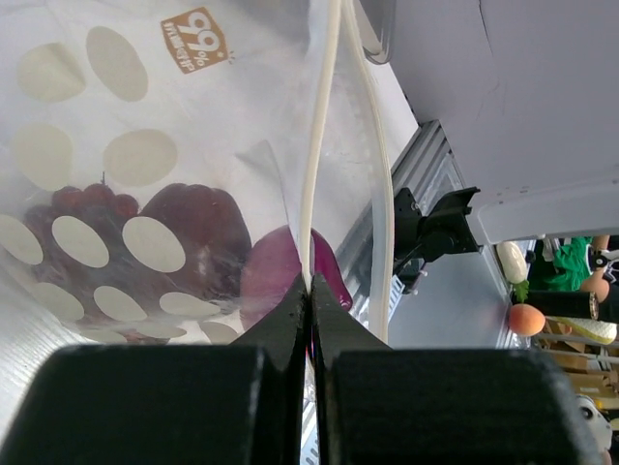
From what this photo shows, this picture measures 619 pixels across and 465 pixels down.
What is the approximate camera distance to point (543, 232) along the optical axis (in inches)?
17.38

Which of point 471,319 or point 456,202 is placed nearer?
point 456,202

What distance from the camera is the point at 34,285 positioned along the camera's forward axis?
26.9cm

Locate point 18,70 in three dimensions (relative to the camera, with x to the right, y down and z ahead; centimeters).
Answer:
(-21.0, -11.8, 26.8)

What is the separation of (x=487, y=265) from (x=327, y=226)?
0.547 m

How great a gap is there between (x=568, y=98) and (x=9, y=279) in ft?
2.551

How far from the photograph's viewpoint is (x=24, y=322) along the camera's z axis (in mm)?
268

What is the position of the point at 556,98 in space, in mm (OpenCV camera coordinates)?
(411, -231, 631)

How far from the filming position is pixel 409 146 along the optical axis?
68.9 centimetres

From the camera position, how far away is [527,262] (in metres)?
1.081

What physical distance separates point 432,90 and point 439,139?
0.309 ft

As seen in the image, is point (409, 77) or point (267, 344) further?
point (409, 77)

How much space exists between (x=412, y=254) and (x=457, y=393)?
54.8cm

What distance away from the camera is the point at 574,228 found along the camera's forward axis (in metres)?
0.422

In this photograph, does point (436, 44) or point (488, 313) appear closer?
point (436, 44)

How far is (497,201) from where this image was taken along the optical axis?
45.6cm

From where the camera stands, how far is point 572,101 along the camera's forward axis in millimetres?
622

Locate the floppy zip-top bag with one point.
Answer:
[146,145]
